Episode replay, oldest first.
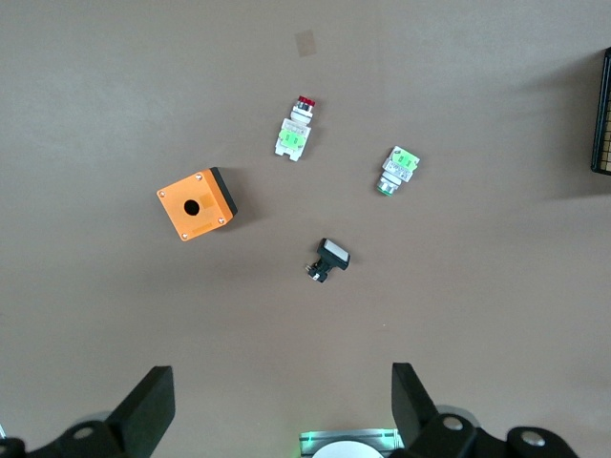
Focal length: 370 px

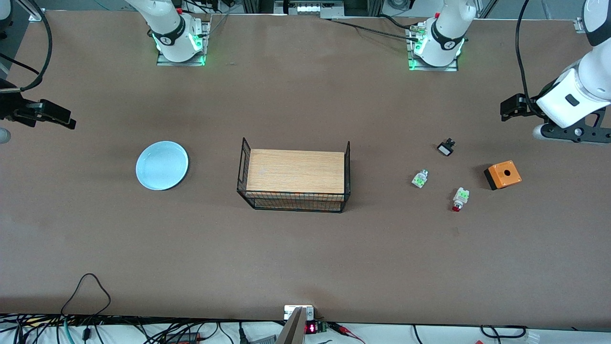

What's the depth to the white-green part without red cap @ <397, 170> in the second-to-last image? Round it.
The white-green part without red cap @ <397, 170> in the second-to-last image sits about 50 cm away.
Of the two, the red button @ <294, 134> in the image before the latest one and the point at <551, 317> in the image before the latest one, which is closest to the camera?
It's the red button @ <294, 134> in the image before the latest one.
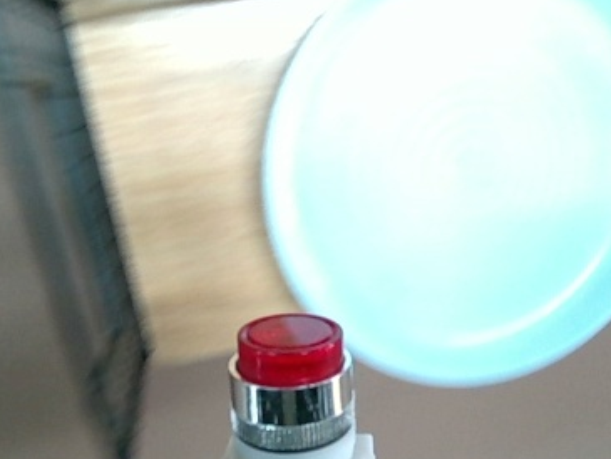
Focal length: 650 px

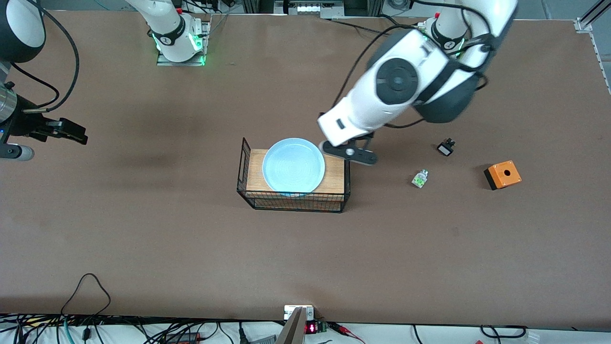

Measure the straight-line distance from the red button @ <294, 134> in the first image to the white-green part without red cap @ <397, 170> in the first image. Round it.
approx 15 cm
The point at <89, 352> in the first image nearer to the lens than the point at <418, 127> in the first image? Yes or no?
no
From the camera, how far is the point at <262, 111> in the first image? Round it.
The depth is 51 cm.
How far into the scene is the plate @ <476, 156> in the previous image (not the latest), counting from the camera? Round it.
Maybe 28 cm.
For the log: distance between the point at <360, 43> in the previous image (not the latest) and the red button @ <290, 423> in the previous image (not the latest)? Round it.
Straight line: 17 cm.
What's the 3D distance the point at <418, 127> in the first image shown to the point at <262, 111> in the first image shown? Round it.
Roughly 22 cm in a straight line.
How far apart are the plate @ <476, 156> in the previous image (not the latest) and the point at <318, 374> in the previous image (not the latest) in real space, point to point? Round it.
I'd say 18 cm.
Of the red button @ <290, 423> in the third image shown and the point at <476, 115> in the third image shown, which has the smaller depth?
The nearer one is the red button @ <290, 423> in the third image shown.
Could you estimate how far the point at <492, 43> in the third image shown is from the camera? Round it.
Maybe 27 cm.
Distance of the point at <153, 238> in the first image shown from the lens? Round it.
Roughly 58 cm.
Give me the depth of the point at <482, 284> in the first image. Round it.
57 cm, roughly.
